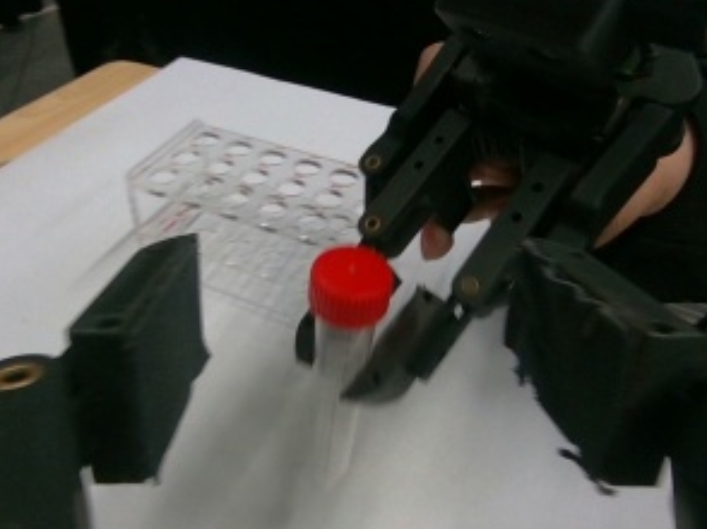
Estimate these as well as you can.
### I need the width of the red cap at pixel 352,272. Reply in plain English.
The real-world width of the red cap at pixel 352,272 is close to 0.8 inches.

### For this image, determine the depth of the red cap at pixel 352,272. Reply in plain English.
The red cap at pixel 352,272 sits 5.1 inches from the camera.

